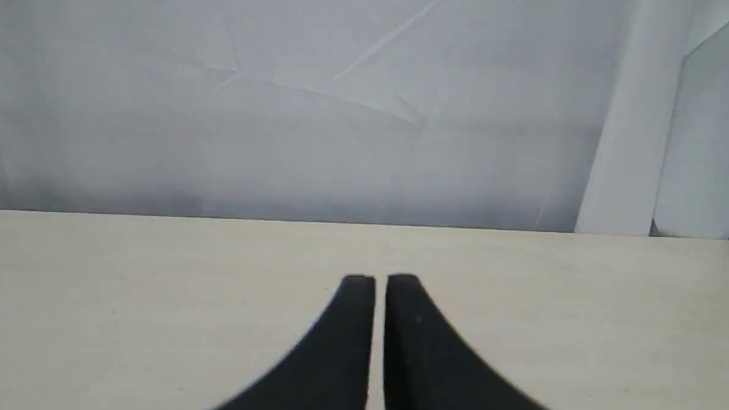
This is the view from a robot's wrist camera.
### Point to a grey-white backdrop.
(286, 110)

